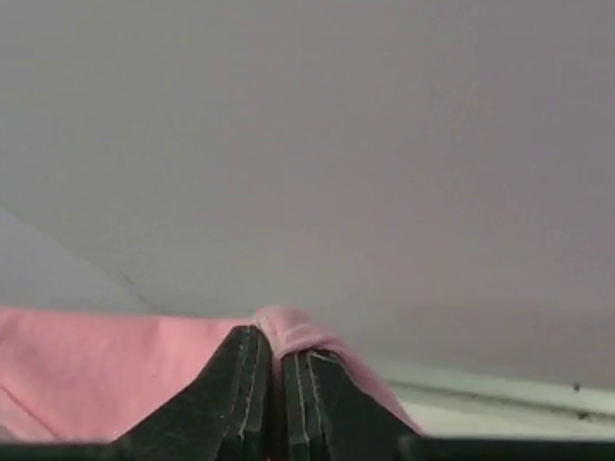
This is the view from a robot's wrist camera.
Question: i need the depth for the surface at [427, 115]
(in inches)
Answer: ~14.0 in

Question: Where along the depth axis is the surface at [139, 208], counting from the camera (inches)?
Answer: ~25.3 in

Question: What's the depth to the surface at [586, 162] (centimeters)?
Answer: ~34.0 cm

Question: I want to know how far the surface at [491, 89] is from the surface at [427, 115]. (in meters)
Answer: ~0.043 m

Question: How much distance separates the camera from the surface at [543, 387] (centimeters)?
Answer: ~61.8 cm

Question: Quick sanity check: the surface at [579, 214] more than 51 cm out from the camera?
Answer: nope

